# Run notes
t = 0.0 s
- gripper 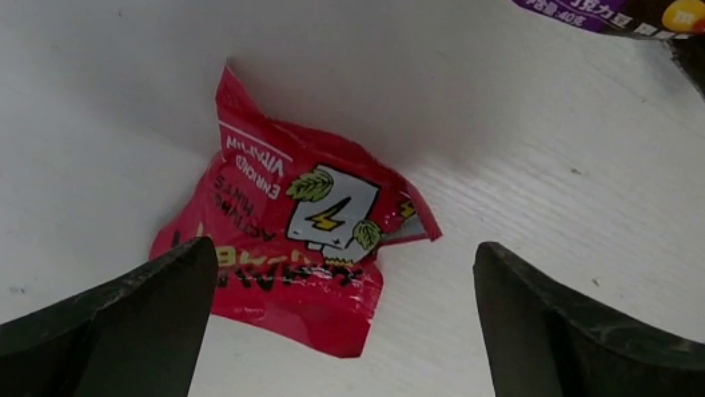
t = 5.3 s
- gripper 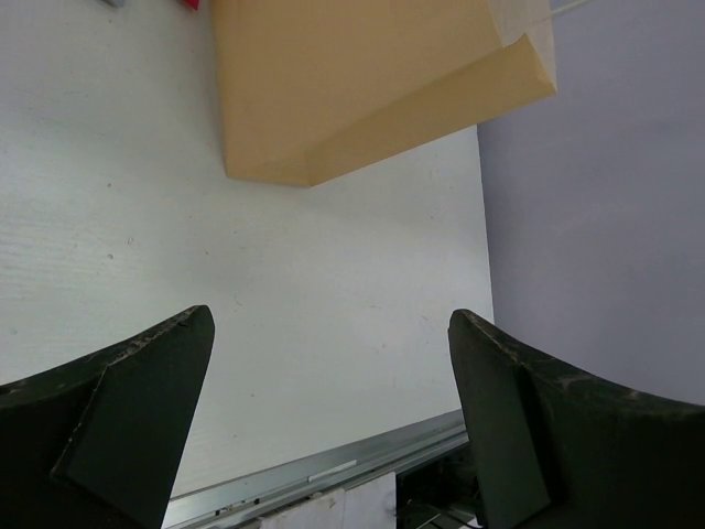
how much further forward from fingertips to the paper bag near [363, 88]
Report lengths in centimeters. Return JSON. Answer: {"result_cm": 19.3}
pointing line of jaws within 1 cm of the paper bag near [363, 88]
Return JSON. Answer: {"result": false}
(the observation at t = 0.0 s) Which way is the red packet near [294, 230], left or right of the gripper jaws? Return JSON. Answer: {"result": "left"}
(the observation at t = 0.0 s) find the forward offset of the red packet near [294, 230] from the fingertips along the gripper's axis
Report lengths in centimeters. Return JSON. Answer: {"result_cm": 1.1}
